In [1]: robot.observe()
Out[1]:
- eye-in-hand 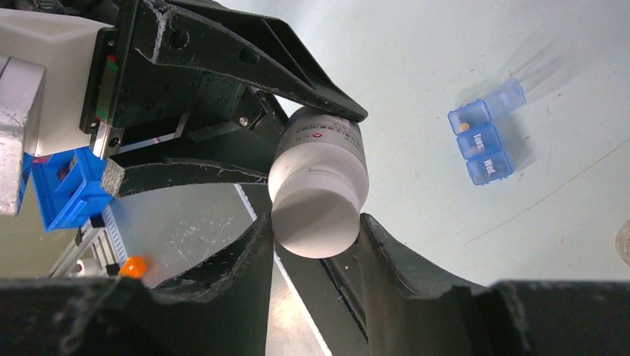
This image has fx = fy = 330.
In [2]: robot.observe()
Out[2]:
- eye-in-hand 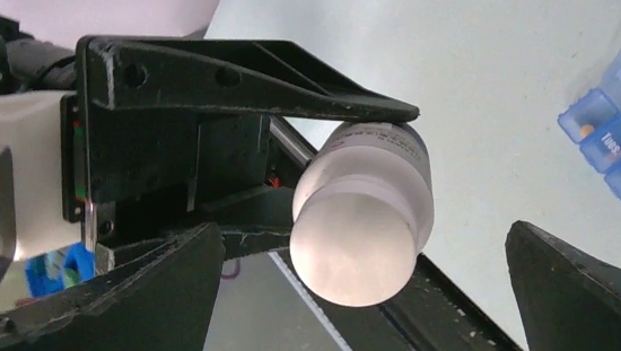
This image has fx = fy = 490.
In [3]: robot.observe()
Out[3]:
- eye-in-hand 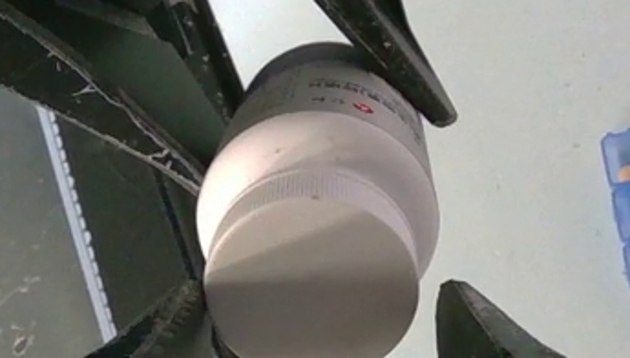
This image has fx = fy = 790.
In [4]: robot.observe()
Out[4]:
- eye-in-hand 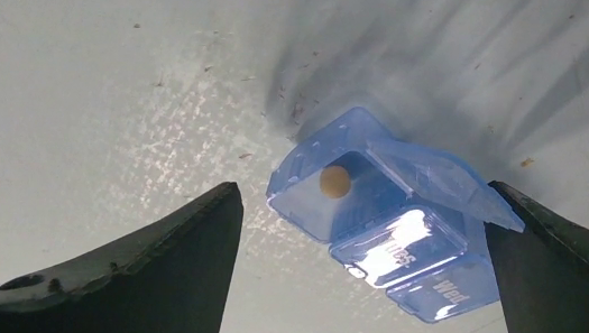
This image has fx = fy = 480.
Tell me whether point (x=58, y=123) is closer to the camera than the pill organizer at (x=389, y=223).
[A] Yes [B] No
B
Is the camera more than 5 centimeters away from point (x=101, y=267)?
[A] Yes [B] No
A
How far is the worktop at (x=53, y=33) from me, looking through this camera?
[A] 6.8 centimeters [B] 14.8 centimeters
B
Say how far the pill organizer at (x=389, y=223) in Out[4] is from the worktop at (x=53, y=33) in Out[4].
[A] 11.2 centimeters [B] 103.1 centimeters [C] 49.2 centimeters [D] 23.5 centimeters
A
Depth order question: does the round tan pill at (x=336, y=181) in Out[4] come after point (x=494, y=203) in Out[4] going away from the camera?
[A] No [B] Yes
B
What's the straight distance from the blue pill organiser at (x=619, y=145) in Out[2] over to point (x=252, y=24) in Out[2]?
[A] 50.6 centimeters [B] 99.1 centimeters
A
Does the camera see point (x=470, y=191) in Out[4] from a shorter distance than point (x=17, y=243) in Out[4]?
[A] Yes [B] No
A
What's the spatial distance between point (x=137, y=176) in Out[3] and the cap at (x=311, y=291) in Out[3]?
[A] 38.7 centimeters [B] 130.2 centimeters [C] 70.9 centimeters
A
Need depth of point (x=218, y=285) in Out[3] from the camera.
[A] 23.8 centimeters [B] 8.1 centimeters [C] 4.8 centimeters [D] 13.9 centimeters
D
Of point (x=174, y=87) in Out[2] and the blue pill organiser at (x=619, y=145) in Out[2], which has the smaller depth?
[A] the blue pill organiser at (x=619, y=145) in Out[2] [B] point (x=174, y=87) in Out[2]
B
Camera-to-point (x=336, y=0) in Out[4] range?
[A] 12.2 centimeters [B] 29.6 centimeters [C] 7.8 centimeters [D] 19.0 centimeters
A
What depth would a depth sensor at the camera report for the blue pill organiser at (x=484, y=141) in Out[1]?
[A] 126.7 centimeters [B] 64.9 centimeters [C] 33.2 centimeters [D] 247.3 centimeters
C
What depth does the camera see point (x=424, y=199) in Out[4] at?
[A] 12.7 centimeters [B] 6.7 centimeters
A
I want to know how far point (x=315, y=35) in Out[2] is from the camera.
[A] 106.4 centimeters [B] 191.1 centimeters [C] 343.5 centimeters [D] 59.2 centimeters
D
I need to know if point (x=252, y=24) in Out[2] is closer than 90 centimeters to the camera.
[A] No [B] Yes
B
